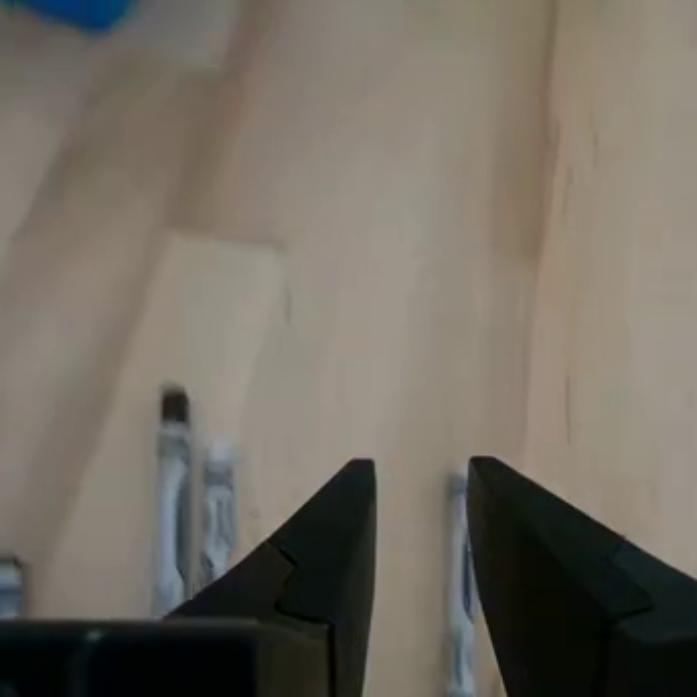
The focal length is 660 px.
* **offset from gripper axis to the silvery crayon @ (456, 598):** right by 1 in / down by 3 in
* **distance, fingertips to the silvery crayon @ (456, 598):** 4 in
